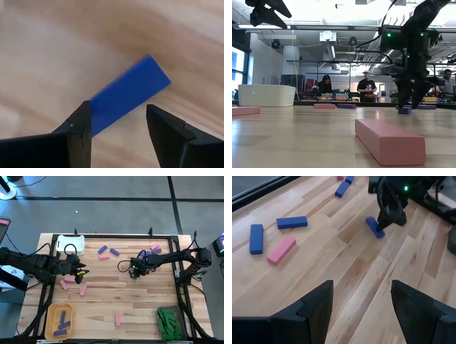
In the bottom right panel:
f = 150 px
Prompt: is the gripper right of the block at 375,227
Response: No.

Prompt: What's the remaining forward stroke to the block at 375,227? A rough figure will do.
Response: 15 in.

